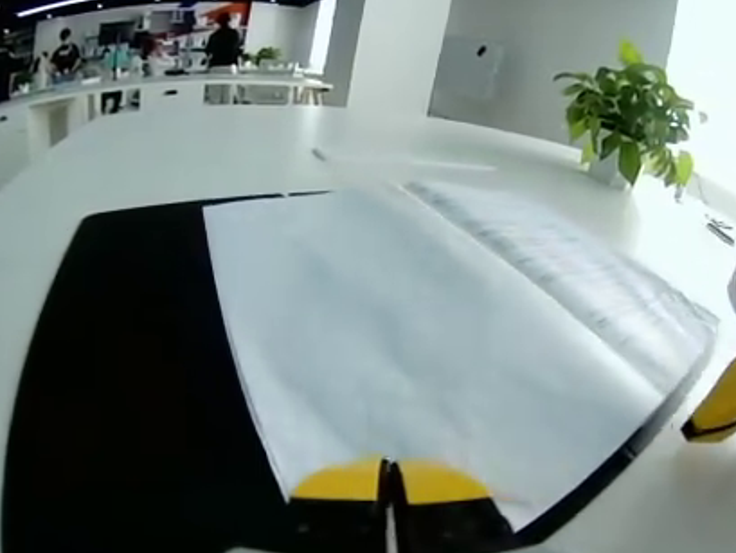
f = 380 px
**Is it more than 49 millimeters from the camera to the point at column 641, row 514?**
yes

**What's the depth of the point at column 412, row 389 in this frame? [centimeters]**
Around 15.2 centimeters.

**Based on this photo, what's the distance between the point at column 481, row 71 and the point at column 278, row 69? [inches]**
They're about 98.3 inches apart.

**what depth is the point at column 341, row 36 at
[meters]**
About 2.576 meters.

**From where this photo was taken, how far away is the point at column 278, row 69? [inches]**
I'd estimate 159.5 inches.

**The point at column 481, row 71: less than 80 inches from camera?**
no

